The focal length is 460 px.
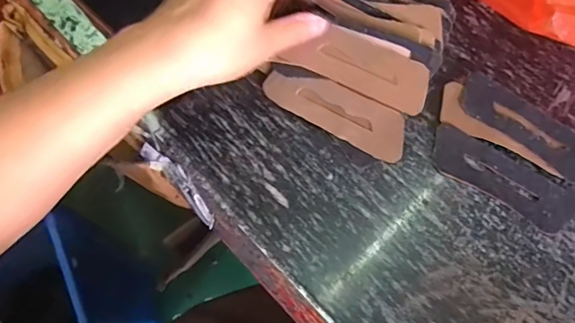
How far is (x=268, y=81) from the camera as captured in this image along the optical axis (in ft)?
1.26

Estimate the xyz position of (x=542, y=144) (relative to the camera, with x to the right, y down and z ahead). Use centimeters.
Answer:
(20.6, -1.4, 35.8)

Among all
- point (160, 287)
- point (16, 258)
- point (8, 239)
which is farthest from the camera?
point (16, 258)

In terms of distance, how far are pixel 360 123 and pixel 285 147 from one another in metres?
0.06

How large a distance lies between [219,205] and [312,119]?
0.337ft

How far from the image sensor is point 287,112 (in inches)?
15.10

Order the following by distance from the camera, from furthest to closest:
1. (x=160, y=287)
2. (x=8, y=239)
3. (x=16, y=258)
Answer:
(x=16, y=258) > (x=160, y=287) > (x=8, y=239)

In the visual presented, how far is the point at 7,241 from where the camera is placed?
30.3 centimetres

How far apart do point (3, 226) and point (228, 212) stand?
0.491 feet

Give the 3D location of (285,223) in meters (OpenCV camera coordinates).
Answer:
(-0.001, 0.048, 0.353)

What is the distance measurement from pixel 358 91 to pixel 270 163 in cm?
9.0

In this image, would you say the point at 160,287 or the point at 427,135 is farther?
the point at 160,287

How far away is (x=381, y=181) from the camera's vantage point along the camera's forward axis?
361 millimetres

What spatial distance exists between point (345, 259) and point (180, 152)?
0.539 ft

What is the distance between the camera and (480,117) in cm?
36.5

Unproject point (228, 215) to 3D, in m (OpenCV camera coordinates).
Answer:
(-0.047, 0.044, 0.379)

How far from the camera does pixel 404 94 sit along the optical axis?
359 mm

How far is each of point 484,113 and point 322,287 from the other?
0.19 meters

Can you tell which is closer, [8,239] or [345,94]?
[8,239]

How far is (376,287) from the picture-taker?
1.094 feet

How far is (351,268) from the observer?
0.34m

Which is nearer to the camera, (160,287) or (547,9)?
(547,9)

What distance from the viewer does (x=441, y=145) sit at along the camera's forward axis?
366mm
